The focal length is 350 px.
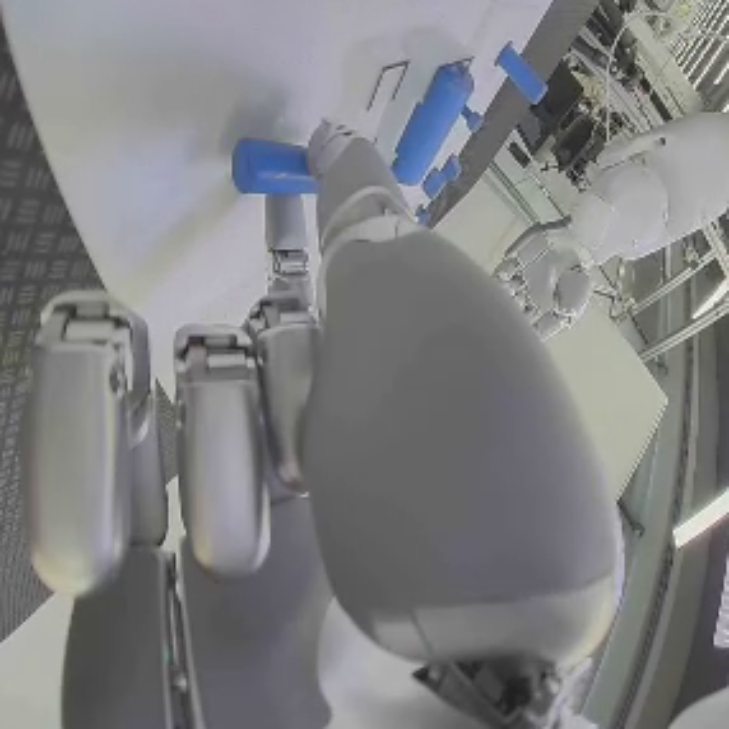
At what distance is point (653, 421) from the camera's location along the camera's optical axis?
3.578 ft

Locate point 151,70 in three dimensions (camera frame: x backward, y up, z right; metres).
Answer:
(-0.060, 0.056, -0.053)

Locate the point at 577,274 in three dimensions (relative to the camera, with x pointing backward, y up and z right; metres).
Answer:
(-0.354, 0.076, 0.252)

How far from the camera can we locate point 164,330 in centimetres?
15.2

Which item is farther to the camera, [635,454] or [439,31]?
[635,454]

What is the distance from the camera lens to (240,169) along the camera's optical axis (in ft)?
0.330

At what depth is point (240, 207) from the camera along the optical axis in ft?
0.435

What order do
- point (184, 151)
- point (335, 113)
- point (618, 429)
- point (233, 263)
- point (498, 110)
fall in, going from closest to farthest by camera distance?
1. point (184, 151)
2. point (335, 113)
3. point (233, 263)
4. point (498, 110)
5. point (618, 429)

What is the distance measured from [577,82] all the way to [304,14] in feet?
6.406

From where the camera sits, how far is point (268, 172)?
104 mm

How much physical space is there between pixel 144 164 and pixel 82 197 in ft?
0.064

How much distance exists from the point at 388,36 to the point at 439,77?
30 mm

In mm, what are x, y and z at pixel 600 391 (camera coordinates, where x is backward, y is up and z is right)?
(-1089, -109, 854)

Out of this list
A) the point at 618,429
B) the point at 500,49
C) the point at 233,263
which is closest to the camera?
the point at 233,263

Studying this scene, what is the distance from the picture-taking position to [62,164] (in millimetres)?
58

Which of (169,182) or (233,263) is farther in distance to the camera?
(233,263)

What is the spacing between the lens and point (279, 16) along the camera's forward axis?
0.075m

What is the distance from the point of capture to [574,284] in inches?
14.00

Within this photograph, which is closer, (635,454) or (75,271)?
(75,271)

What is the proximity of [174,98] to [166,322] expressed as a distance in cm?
10.0

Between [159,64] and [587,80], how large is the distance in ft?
6.909

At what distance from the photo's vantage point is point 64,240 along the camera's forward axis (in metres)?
0.078

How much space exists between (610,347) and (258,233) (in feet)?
4.407
